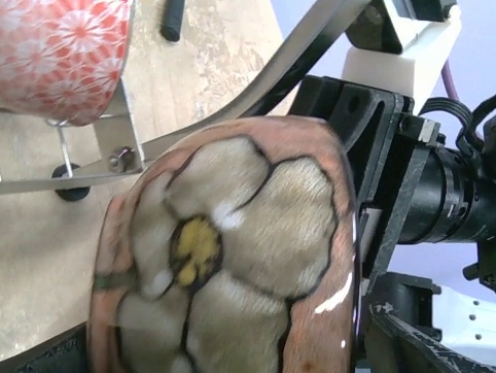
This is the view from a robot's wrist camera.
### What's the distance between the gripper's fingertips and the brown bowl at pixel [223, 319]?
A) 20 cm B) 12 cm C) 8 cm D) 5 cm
D) 5 cm

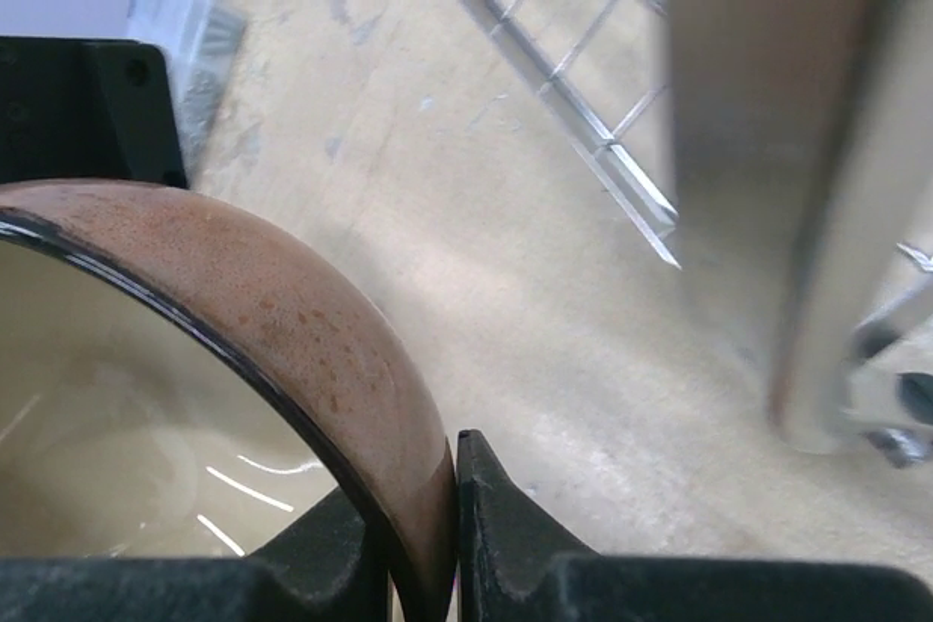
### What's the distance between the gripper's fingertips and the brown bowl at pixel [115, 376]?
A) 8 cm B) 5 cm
A) 8 cm

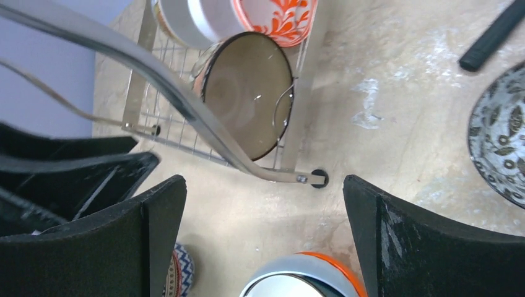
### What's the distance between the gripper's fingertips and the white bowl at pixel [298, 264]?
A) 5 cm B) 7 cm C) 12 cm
C) 12 cm

